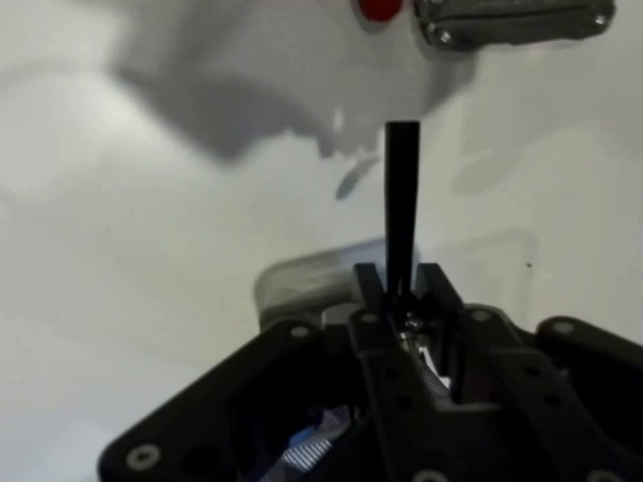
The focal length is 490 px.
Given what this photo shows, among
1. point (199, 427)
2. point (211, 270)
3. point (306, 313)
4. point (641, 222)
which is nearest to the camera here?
point (199, 427)

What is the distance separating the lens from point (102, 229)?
0.25 meters

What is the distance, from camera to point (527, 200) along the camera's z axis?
1.023ft

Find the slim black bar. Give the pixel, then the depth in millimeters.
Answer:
(401, 200), 151 millimeters

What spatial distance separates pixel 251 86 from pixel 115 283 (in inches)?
5.16

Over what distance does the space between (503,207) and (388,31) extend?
13.4 centimetres

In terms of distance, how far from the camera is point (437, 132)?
27.4 cm

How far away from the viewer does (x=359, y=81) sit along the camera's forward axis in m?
0.25

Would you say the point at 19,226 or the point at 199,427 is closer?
the point at 199,427

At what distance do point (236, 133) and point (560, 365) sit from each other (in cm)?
18.3

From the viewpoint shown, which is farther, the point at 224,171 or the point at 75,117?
the point at 224,171

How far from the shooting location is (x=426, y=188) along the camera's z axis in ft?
0.95

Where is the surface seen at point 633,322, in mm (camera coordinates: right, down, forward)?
(247, 65, 397)

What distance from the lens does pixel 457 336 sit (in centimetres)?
12.3

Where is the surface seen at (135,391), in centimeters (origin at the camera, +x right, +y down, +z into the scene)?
(-11.8, 9.5, 30.7)

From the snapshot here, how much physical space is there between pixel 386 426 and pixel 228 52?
7.68 inches

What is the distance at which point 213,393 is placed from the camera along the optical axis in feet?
0.32

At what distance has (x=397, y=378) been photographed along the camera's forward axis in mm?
96
